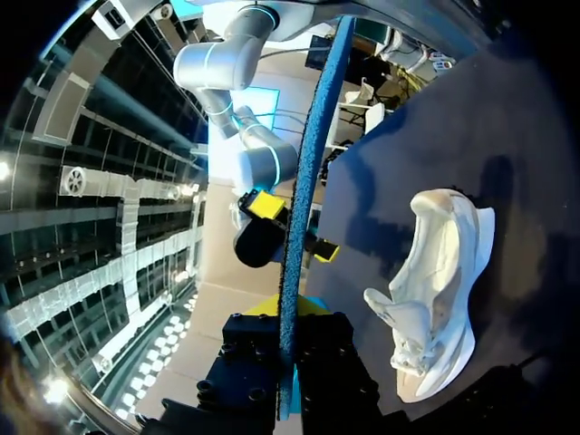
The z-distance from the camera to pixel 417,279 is 183 mm.
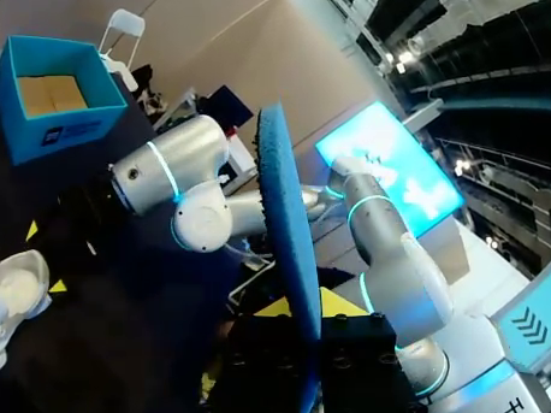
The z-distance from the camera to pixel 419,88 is 5171 mm.
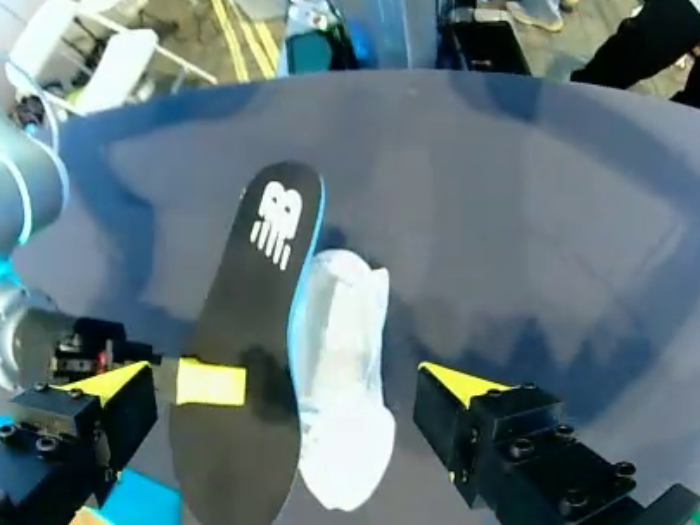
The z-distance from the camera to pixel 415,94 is 460 mm.
